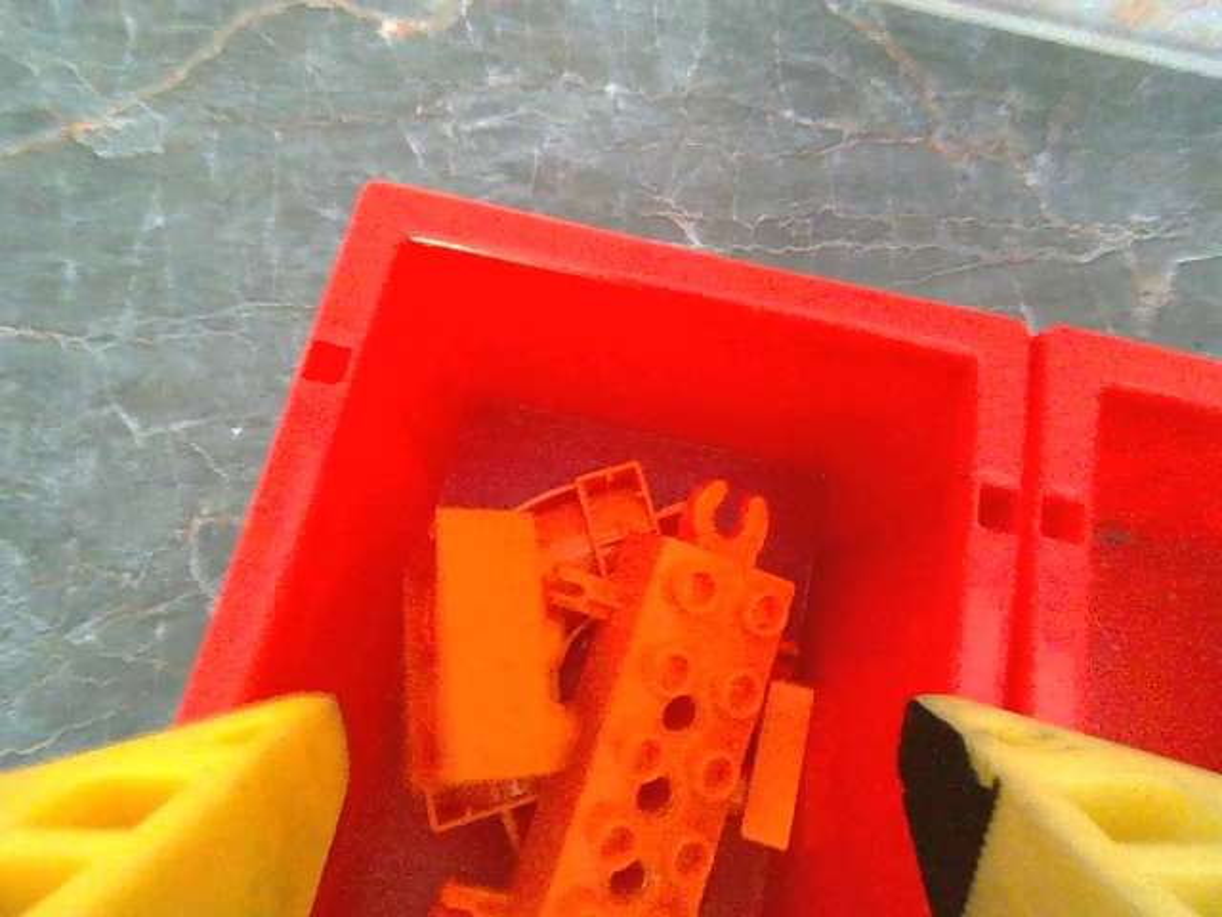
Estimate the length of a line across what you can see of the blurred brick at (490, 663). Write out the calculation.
Actual size ≈ 4.9 cm
Edges: (484, 511), (495, 780)
Apparent size = √((495 − 484)² + (780 − 511)²) = 269 px
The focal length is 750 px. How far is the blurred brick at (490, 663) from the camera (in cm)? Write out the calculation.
Depth = focal length × actual size ÷ apparent size = 750 × 4.9 ÷ 269 = 13.7 cm
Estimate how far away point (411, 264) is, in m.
0.133
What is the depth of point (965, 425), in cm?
12.7
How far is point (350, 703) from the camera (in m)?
0.153
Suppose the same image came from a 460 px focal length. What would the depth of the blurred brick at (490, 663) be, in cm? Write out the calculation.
Depth = focal length × actual size ÷ apparent size = 460 × 4.9 ÷ 269 = 8.4 cm
